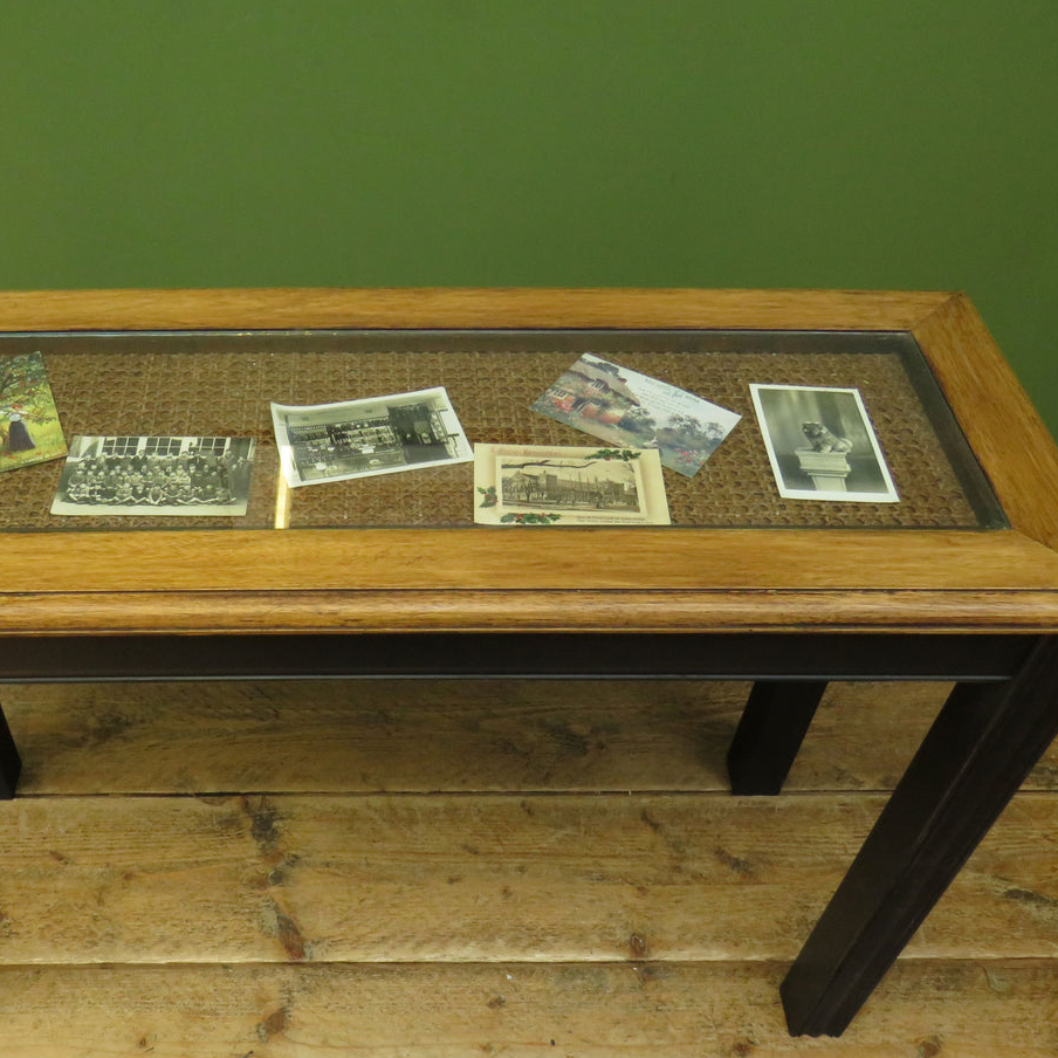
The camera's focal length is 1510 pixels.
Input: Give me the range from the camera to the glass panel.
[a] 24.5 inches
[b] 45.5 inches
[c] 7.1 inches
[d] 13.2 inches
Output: [b]
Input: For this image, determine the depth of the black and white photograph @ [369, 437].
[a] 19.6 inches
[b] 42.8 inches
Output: [b]
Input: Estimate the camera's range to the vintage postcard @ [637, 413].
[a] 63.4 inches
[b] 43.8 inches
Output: [b]
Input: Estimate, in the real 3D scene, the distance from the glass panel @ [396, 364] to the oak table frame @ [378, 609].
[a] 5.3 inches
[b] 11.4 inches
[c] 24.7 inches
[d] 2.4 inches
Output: [b]
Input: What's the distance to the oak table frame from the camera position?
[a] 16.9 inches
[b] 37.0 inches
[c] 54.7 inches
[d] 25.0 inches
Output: [b]
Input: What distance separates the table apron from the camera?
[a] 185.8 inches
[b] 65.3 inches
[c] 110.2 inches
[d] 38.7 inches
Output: [d]
